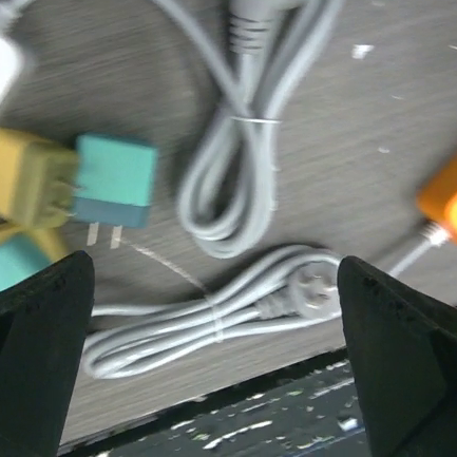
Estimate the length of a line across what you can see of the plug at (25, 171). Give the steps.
True size ≈ 4.3 cm
Opposite edges: (17, 223), (31, 134)
Size in pixels = sqrt((31 - 17)^2 + (223 - 134)^2) = 90 px
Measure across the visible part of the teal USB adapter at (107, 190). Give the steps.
True size ≈ 3.9 cm
Opposite edges: (75, 186), (150, 197)
Size in pixels = sqrt((150 - 75)^2 + (197 - 186)^2) = 76 px
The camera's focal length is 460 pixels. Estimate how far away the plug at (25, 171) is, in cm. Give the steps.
Distance from the camera = focal length * true size / size in pixels = 460 * 4.3 / 90 = 22.0 cm
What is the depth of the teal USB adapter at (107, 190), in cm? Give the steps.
Distance from the camera = focal length * true size / size in pixels = 460 * 3.9 / 76 = 23.6 cm
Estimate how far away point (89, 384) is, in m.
0.29
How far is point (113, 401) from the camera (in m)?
0.30
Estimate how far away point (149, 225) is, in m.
0.27
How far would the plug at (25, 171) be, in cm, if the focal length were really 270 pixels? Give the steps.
Distance from the camera = focal length * true size / size in pixels = 270 * 4.3 / 90 = 12.9 cm
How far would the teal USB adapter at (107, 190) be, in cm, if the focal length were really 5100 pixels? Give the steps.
Distance from the camera = focal length * true size / size in pixels = 5100 * 3.9 / 76 = 261.7 cm
